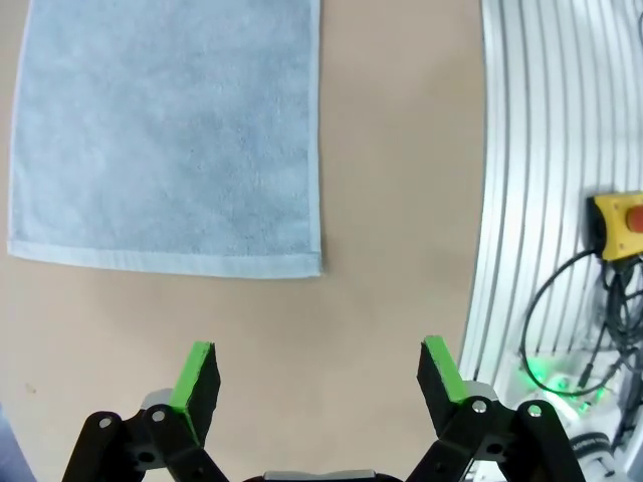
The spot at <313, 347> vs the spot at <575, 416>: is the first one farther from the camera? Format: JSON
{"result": false}
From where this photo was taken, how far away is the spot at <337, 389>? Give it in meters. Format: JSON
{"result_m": 0.302}
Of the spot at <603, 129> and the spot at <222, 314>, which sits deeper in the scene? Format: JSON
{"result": "spot at <603, 129>"}
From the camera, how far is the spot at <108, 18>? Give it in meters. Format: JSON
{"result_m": 0.250}
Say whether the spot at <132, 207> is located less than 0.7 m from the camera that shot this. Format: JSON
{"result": true}
